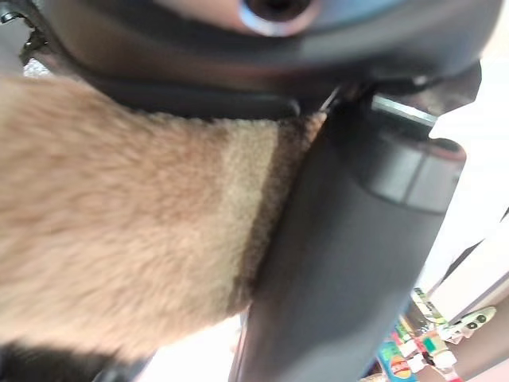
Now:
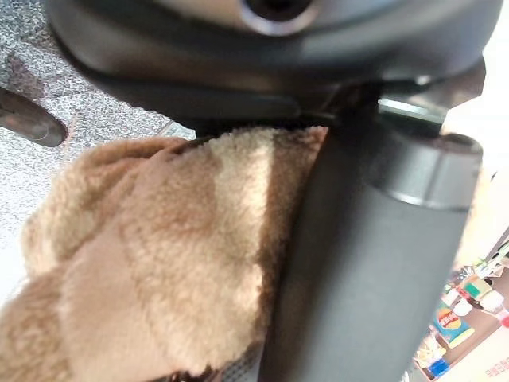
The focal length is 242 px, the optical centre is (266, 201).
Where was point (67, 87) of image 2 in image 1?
hidden
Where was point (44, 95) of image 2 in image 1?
hidden
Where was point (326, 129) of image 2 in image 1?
on the gripper
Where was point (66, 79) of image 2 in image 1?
hidden
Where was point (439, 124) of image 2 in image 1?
on the gripper
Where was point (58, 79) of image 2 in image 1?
hidden
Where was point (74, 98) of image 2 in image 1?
hidden
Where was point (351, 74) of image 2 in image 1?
on the gripper
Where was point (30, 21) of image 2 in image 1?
out of view
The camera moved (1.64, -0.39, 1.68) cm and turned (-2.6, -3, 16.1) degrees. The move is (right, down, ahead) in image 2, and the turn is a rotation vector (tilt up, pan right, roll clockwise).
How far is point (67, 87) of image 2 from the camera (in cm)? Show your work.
In image 1: hidden, so can't triangulate
Depth ≈ 49.6 cm
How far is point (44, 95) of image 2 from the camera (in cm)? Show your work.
In image 1: hidden, so can't triangulate
Depth ≈ 48.4 cm
